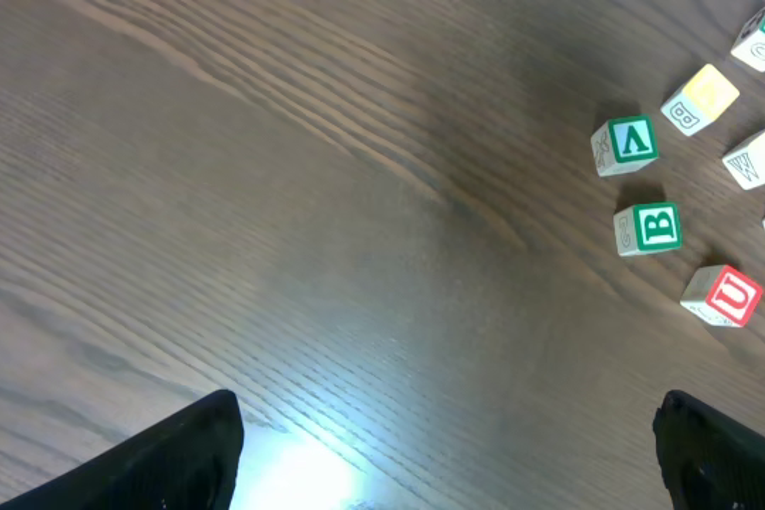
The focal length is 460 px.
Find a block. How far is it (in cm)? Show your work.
Pixel: (704, 97)
Endpoints: (683, 85), (716, 118)
Span in the image = √((716 - 683)² + (118 - 85)²) = 47 px
Real span ≈ 3.1 cm
Distance = focal length · real span / span in the image = 460 · 3.1 / 47 = 30.3 cm
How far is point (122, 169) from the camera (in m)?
0.31
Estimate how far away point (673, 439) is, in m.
0.09
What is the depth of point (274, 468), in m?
0.30
